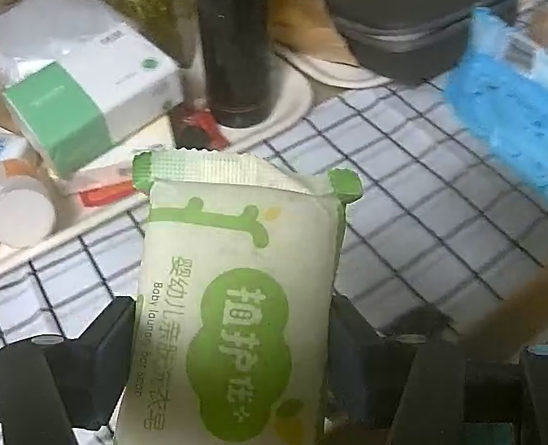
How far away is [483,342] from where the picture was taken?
0.238 metres

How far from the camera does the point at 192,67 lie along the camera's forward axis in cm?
56.8

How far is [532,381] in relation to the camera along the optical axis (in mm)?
83

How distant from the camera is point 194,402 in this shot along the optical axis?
0.459 feet

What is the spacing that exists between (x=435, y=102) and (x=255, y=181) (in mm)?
463

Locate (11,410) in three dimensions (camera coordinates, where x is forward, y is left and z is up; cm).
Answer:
(7.5, 3.6, -2.7)

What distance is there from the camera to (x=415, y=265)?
45.9cm

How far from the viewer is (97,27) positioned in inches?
21.17

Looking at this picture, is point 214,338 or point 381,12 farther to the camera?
point 381,12

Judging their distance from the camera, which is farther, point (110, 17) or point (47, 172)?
point (110, 17)

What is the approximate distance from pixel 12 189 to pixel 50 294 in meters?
0.089

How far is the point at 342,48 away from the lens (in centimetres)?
58.5

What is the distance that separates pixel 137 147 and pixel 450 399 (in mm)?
458

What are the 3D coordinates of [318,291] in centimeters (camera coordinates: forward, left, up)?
(15.0, -1.1, -1.7)

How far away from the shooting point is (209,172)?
158 mm

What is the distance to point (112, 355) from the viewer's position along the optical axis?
0.414 ft

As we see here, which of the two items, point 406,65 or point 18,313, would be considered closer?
point 18,313

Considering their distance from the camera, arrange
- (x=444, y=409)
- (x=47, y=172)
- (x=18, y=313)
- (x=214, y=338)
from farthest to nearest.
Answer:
1. (x=47, y=172)
2. (x=18, y=313)
3. (x=214, y=338)
4. (x=444, y=409)

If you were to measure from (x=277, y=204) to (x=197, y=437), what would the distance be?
62mm

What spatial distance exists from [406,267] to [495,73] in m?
0.266

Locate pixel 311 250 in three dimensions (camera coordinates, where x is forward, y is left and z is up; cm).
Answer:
(15.2, -1.0, -0.7)

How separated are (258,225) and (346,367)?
0.044 metres

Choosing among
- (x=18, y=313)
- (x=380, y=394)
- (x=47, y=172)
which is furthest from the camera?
(x=47, y=172)
